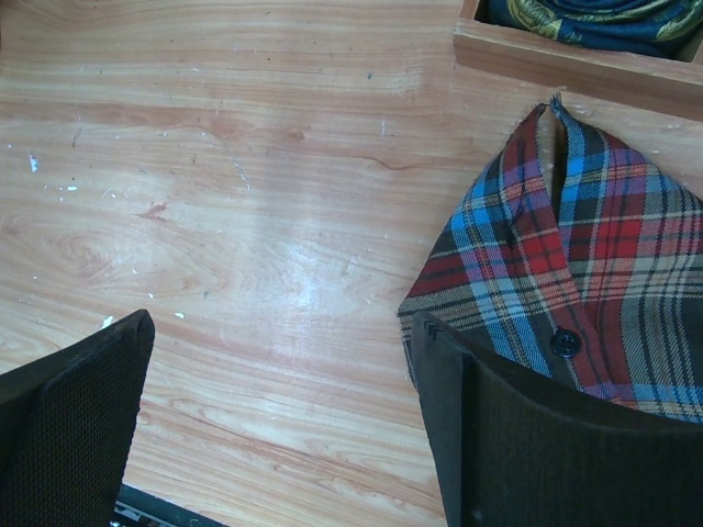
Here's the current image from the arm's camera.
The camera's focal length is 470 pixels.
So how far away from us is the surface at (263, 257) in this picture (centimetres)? The surface at (263, 257) sits 28.8 centimetres from the camera.
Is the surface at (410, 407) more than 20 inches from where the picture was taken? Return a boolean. false
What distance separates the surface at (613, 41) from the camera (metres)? The depth of the surface at (613, 41) is 0.184 metres.
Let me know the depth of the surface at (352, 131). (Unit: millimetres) From the lens, the surface at (352, 131) is about 267 millimetres away.
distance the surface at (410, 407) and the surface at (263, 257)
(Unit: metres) Measured point to point, the surface at (410, 407) and the surface at (263, 257) are 0.123 metres apart.
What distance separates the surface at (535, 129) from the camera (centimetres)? Seen from the camera, the surface at (535, 129) lies at a depth of 21.6 centimetres.
